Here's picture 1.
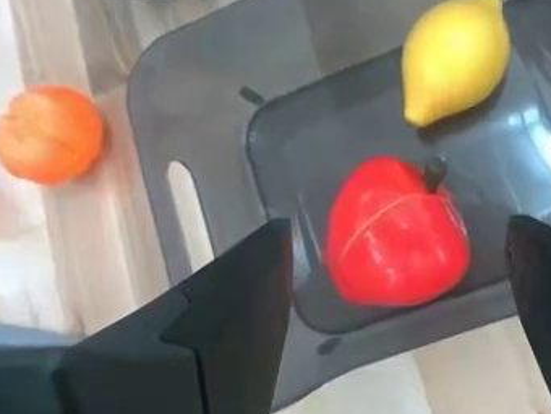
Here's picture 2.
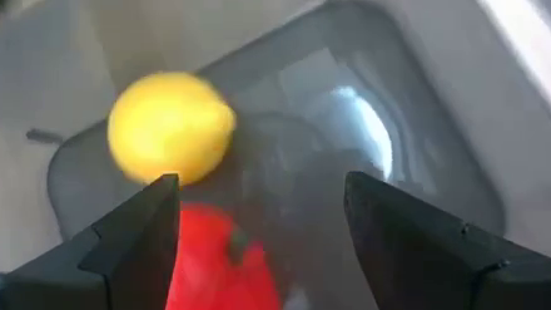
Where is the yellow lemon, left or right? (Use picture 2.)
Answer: Left.
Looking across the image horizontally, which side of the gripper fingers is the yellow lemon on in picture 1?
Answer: Right.
